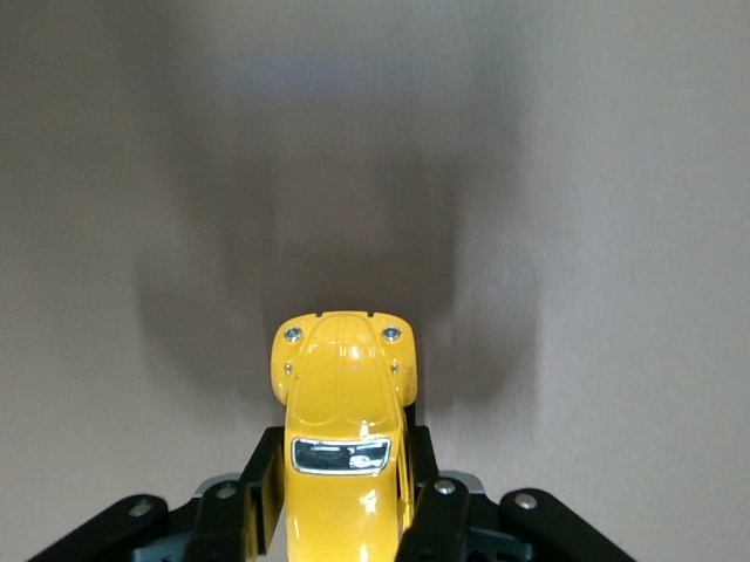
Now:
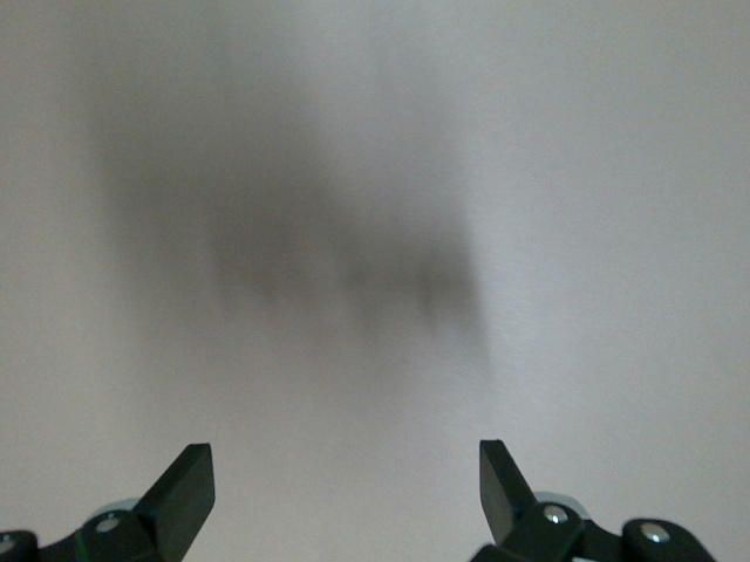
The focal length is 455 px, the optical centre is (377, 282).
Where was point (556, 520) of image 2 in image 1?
on the gripper
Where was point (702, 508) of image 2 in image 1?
out of view
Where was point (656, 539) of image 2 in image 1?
on the gripper
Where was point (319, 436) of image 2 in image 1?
out of view
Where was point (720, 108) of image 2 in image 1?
out of view
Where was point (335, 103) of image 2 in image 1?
[464, 318]
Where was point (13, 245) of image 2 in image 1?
out of view
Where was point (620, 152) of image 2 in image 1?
out of view
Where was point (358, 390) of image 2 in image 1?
out of view
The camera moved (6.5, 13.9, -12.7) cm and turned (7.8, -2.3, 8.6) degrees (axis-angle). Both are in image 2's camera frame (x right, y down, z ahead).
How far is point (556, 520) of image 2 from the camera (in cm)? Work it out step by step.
Match in image 1: it moves with the camera, so can't triangulate
Depth: about 10.1 cm
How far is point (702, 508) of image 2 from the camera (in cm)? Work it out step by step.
Match in image 1: out of view, so can't triangulate
Depth: about 27.7 cm
